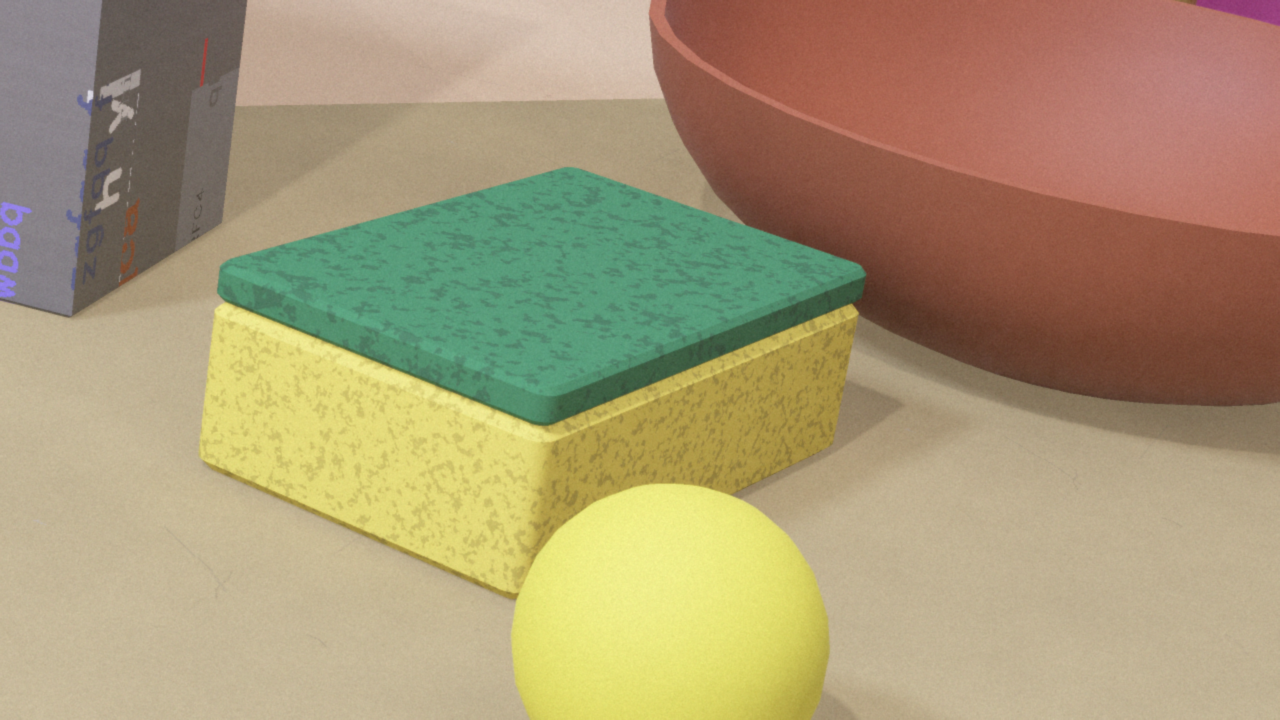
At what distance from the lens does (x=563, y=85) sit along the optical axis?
2.225ft

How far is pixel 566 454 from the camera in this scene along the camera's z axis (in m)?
0.400

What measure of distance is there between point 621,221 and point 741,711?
14.9 cm

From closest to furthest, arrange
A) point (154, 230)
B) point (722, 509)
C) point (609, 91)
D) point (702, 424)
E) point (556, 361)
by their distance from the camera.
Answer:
point (722, 509) → point (556, 361) → point (702, 424) → point (154, 230) → point (609, 91)

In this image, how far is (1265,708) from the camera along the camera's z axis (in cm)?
41.1

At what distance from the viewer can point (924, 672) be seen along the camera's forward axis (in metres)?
0.404

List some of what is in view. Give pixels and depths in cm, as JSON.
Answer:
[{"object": "sponge", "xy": [521, 365], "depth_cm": 39.8}]

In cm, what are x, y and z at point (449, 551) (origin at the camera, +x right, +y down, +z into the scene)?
(-2.7, 2.8, 40.6)

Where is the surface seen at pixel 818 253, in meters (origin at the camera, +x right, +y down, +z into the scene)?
(0.030, -0.018, 0.470)

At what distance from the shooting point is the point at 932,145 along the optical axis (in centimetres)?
61.8

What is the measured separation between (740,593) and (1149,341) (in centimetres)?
16.4

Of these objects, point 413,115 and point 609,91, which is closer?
point 413,115

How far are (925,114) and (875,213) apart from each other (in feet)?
0.476

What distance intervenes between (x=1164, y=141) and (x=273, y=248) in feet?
0.862

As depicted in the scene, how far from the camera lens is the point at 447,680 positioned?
0.378 m

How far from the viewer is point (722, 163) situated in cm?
51.2

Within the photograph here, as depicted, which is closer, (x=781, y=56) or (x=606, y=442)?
(x=606, y=442)

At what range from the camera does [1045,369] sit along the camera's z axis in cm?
50.0
